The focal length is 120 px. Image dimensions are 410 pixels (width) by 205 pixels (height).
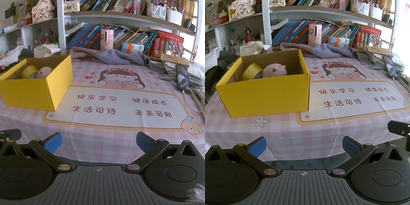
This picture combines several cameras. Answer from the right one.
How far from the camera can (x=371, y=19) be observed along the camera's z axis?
0.58 meters

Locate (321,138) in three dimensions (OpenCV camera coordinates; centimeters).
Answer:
(3.9, 9.8, 30.5)

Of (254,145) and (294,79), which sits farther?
(294,79)

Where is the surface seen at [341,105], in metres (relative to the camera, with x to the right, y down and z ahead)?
(0.104, 0.007, 0.354)

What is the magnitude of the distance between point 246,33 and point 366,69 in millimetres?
934

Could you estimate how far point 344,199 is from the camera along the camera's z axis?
3.7 cm

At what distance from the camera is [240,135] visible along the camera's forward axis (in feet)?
0.89

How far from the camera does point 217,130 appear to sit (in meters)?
0.26

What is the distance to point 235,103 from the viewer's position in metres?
0.27

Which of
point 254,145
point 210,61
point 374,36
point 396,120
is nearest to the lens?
point 254,145

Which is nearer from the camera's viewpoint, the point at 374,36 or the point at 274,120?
the point at 274,120

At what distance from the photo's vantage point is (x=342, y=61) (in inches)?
25.00

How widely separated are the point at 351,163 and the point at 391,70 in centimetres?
70.1

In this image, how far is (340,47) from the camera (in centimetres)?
68.0

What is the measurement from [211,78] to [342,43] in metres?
0.85

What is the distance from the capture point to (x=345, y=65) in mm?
593

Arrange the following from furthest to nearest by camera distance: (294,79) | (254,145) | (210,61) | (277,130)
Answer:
(210,61)
(277,130)
(294,79)
(254,145)

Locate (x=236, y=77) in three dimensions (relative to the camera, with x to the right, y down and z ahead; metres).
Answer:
(-0.237, -0.087, 0.337)

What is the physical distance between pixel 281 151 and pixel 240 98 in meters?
0.20

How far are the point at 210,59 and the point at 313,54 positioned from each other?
0.64 meters

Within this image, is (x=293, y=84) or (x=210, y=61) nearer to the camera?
(x=293, y=84)

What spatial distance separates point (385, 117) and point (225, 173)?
40.5 cm

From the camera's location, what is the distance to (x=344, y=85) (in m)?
0.44
